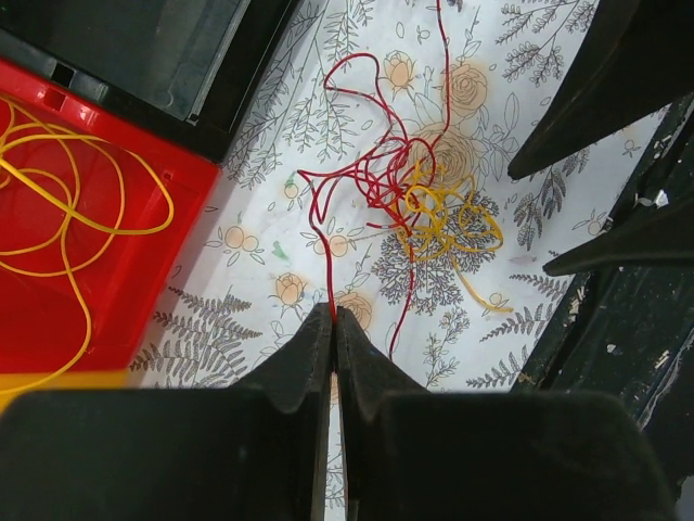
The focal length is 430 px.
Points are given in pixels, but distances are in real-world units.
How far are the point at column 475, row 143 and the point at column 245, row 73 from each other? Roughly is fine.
Somewhere around 5 in.
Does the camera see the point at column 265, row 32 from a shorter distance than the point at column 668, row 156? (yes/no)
Yes
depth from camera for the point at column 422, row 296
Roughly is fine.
Maybe 10 in.
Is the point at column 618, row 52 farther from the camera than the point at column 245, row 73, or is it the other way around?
The point at column 245, row 73 is deeper.
